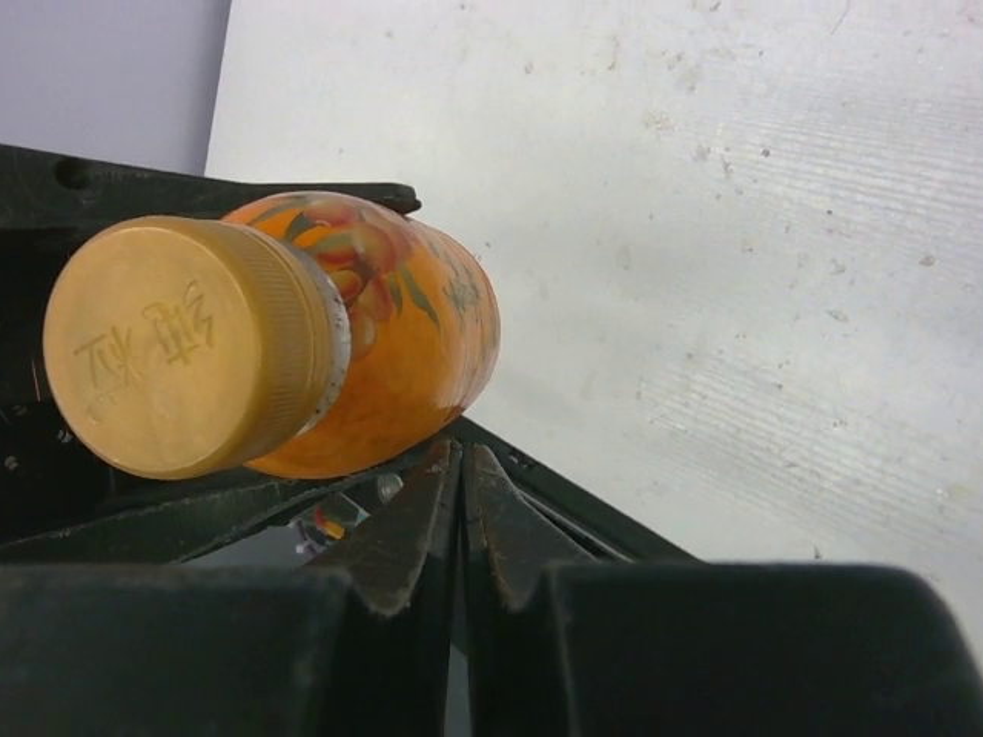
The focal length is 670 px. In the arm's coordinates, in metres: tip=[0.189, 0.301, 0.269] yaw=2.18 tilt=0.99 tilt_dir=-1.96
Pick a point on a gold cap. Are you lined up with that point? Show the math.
Gold cap: pixel (189, 356)
Spot straight below the gripper: (777, 366)
Error right in the image ≈ 0.004 m
Error up in the image ≈ 0.025 m
Image right, in the arm's axes = (cos(yaw), sin(yaw)) = (cos(2.18), sin(2.18)) = (-0.572, 0.820)
Image up, in the arm's axes = (-sin(yaw), cos(yaw)) = (-0.820, -0.572)
Move = error right · image right + error up · image up = 0.004 · (-0.572, 0.820) + 0.025 · (-0.820, -0.572) = (-0.023, -0.011) m
New position = tip + move = (0.189, 0.301) + (-0.023, -0.011) = (0.166, 0.290) m
Distance to move = √((-0.023)² + (-0.011)²) = 0.025 m
Lined up (within 0.02 m)? 0.025 ≥ 0.02, so no
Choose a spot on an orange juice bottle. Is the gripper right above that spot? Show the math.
Orange juice bottle: pixel (271, 338)
Spot straight below the gripper: (777, 366)
Error right in the image ≈ 0.014 m, after correcting for the viewing angle (in raw pixels, the point is left of the landing spot)
Error up in the image ≈ 0.028 m
Image right, in the arm's axes = (cos(yaw), sin(yaw)) = (cos(2.18), sin(2.18)) = (-0.572, 0.820)
Image up, in the arm's axes = (-sin(yaw), cos(yaw)) = (-0.820, -0.572)
Move = error right · image right + error up · image up = 0.014 · (-0.572, 0.820) + 0.028 · (-0.820, -0.572) = (-0.031, -0.005) m
New position = tip + move = (0.189, 0.301) + (-0.031, -0.005) = (0.158, 0.296) m
Distance to move = √((-0.031)² + (-0.005)²) = 0.031 m
Lined up (within 0.02 m)? 0.031 ≥ 0.02, so no
